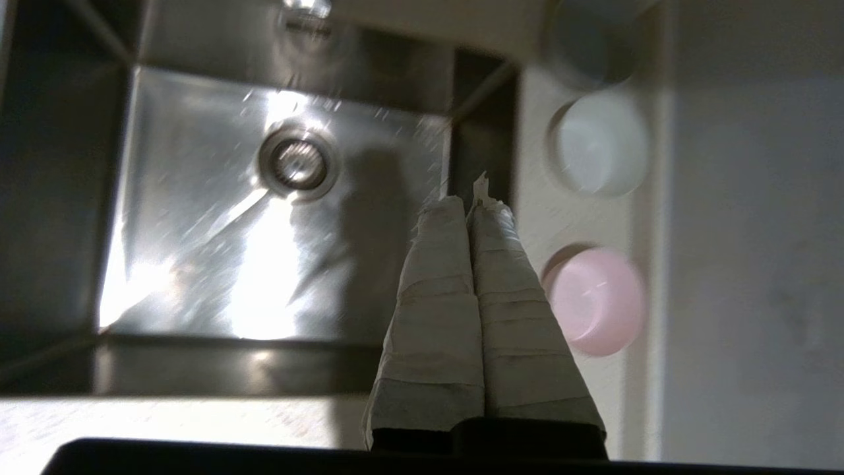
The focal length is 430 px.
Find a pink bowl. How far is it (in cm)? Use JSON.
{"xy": [596, 300], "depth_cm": 49.0}
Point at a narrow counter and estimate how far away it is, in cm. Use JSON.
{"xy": [531, 217], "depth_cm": 48.1}
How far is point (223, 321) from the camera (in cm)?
59.2
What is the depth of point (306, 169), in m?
0.64
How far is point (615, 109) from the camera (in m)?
0.51
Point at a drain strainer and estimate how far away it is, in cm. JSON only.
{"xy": [297, 161], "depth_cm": 63.7}
